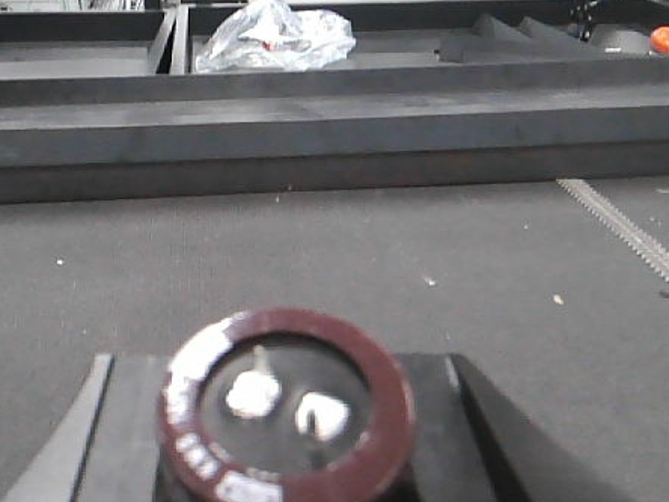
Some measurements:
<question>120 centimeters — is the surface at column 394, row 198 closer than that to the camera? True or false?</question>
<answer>True</answer>
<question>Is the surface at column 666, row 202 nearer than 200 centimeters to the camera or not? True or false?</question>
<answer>True</answer>
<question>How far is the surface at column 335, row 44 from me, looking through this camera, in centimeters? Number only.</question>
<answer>144.4</answer>
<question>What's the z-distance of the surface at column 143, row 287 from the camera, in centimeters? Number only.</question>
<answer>58.9</answer>
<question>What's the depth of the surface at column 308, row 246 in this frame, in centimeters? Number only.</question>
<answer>65.2</answer>
